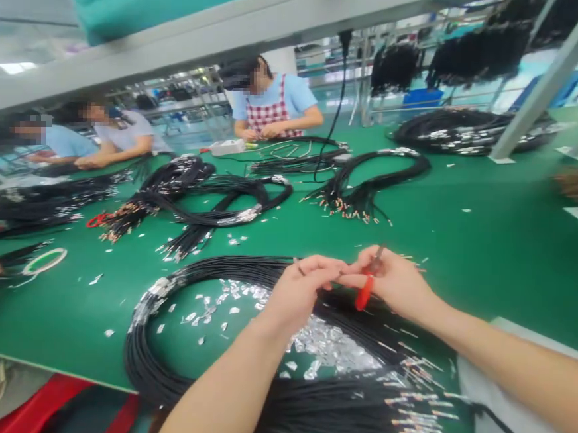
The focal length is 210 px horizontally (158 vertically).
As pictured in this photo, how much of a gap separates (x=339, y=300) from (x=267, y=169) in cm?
59.9

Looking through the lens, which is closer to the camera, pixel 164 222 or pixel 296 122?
pixel 164 222

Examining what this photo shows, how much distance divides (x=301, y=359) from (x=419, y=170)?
0.645 metres

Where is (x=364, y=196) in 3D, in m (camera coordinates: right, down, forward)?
(0.195, -0.069, 0.551)

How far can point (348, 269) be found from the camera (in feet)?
0.866

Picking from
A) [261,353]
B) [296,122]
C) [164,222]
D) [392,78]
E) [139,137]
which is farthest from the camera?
[392,78]

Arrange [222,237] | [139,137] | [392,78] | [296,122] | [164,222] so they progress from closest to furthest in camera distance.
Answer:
[222,237]
[164,222]
[296,122]
[139,137]
[392,78]

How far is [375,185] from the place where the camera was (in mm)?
575

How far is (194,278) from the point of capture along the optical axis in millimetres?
410

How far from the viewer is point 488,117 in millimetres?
781

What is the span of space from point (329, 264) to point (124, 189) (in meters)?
1.025

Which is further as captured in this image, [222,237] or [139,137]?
[139,137]

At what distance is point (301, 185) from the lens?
66.1 centimetres

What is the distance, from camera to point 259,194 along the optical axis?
60.1cm

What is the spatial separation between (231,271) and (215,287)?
0.049 m

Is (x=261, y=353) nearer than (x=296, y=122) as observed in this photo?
Yes

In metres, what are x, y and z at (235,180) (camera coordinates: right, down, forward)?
(-0.194, -0.172, 0.738)

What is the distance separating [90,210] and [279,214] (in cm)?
76.6

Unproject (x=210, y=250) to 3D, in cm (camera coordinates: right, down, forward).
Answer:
(-18.7, 10.7, 48.4)

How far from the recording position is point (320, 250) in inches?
17.82

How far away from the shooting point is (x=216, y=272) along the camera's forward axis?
0.414 m

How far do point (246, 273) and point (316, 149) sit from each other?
730 mm

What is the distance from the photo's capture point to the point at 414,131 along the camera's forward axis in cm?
77.0
